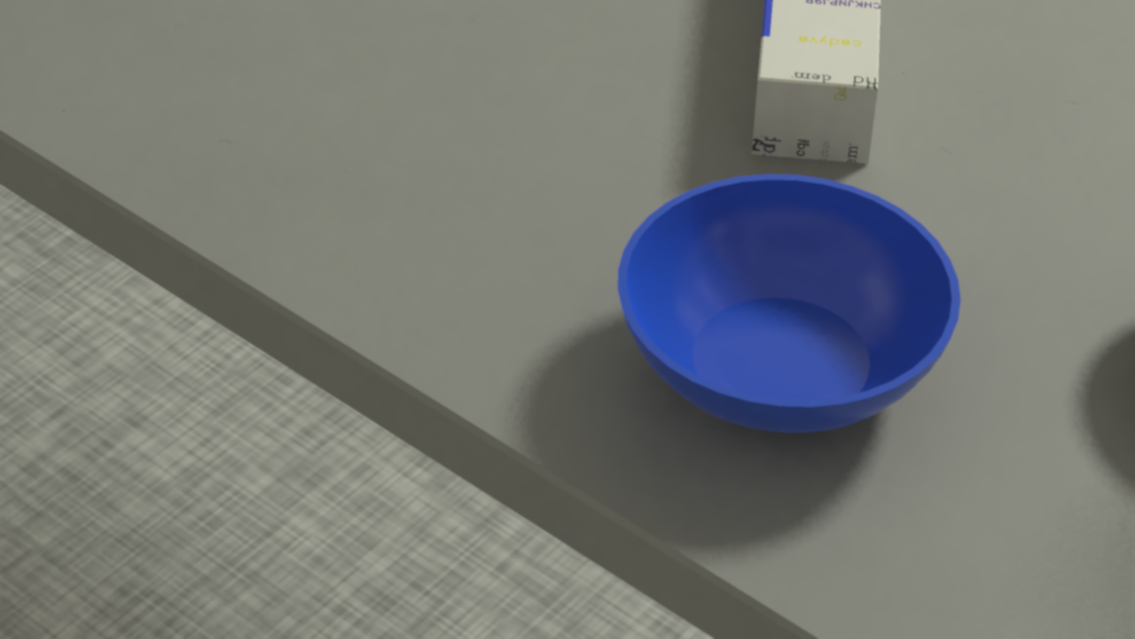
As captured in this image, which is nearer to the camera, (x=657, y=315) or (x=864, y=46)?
(x=657, y=315)

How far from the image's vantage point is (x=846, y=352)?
0.876 meters

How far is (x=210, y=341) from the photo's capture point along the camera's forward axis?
6.524 feet

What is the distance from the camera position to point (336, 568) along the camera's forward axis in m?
1.819

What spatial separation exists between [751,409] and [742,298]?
3.50 inches

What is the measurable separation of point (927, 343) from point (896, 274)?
3.7 cm

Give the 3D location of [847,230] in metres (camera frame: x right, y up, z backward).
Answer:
(0.099, 0.032, -0.891)

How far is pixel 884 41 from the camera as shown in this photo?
39.90 inches

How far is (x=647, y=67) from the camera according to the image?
3.277 feet

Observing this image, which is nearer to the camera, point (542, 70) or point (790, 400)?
point (790, 400)

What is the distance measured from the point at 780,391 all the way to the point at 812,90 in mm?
133

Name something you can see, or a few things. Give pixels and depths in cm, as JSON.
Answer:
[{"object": "bowl", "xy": [787, 300], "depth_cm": 89.5}]

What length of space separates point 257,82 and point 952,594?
356 millimetres

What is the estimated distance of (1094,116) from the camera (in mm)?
980

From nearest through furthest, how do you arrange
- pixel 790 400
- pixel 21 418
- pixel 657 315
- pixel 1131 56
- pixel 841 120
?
pixel 790 400 → pixel 657 315 → pixel 841 120 → pixel 1131 56 → pixel 21 418

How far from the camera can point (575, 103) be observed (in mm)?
981

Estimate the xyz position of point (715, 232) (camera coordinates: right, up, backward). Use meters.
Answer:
(0.052, 0.031, -0.892)

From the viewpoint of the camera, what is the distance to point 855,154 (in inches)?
37.55
